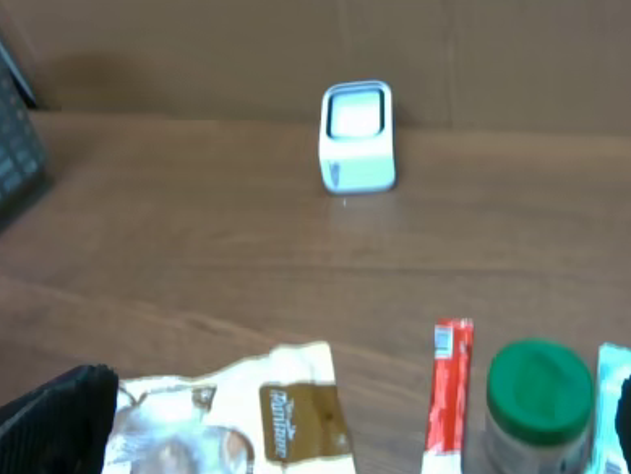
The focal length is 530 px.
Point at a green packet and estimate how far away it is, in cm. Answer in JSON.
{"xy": [612, 367], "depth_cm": 40.8}
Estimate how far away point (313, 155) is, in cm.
74.5
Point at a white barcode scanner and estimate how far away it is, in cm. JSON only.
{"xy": [357, 125], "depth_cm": 64.3}
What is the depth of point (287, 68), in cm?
78.2
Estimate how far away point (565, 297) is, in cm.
48.5
